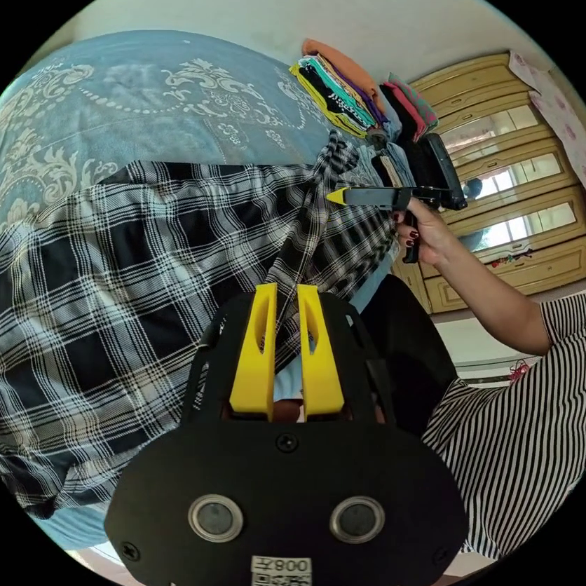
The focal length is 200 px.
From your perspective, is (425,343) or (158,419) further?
(425,343)

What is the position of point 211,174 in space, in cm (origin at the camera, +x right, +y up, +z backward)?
(-10.2, 14.9, -21.1)

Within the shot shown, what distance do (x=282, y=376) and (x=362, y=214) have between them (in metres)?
0.431

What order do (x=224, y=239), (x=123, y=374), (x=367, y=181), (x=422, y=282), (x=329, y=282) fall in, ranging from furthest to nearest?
(x=422, y=282) > (x=367, y=181) > (x=329, y=282) > (x=224, y=239) > (x=123, y=374)

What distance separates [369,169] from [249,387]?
78.5 centimetres

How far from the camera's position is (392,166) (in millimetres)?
566

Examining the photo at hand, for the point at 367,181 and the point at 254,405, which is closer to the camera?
the point at 254,405

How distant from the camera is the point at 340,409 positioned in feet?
0.204

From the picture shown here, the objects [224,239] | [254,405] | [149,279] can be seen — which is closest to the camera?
[254,405]

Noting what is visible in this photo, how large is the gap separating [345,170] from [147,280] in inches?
21.80

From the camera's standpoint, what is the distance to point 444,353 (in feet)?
1.196

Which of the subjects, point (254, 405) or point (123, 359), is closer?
point (254, 405)

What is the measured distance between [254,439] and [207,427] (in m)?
0.015

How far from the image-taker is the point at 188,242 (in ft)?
0.598

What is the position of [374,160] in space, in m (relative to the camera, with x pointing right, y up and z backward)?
(0.298, 0.480, -0.588)

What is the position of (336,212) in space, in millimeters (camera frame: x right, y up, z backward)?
(90, 165, -380)

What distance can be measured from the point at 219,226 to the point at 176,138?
0.160 m

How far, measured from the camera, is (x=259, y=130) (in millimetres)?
303

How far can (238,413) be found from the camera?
0.199 feet

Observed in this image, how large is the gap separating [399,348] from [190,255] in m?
0.423

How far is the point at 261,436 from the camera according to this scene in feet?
0.156

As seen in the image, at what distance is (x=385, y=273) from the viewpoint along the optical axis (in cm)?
46.6

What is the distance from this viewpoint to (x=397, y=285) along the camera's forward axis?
46.3 cm
